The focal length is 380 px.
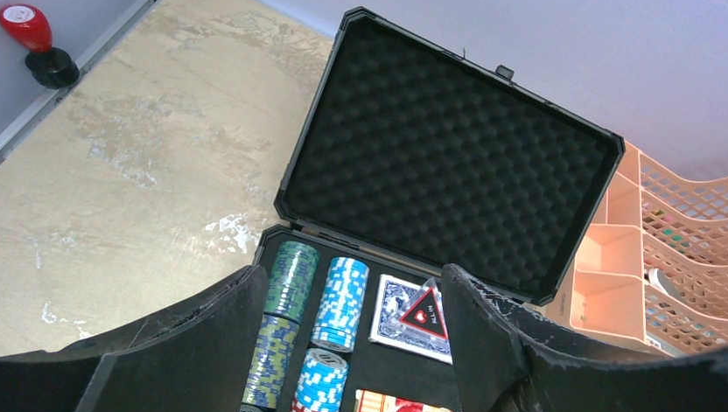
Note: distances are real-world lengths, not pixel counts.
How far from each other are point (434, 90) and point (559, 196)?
0.629 feet

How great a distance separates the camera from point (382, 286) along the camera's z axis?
36.6 centimetres

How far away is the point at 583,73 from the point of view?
0.542 meters

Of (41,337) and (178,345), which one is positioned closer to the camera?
(178,345)

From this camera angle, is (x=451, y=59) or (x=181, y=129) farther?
(x=181, y=129)

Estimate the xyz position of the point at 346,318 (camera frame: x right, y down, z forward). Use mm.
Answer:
(-16, 99, 328)

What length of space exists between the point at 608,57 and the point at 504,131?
256 mm

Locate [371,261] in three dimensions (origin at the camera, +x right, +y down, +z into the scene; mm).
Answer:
(8, 56, 380)

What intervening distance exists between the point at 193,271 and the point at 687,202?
0.742 m

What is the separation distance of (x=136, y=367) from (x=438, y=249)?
0.368 metres

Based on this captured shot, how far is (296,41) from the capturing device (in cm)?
55.0

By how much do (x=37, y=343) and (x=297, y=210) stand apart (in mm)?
235

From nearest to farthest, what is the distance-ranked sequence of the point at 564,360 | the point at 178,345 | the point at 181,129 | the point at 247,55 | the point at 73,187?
the point at 564,360 → the point at 178,345 → the point at 73,187 → the point at 181,129 → the point at 247,55

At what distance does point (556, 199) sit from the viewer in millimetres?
425

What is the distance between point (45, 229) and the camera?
34.1 cm

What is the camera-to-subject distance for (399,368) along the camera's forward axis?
1.120 ft

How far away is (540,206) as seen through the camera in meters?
0.425

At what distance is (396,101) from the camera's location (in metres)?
0.375

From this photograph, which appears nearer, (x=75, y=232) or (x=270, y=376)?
(x=270, y=376)

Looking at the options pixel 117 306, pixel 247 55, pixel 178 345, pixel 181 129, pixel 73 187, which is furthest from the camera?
pixel 247 55

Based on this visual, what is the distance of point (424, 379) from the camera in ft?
1.130

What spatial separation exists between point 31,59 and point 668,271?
0.838m

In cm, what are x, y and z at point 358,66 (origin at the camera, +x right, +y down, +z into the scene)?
(-0.5, -13.4, 36.0)
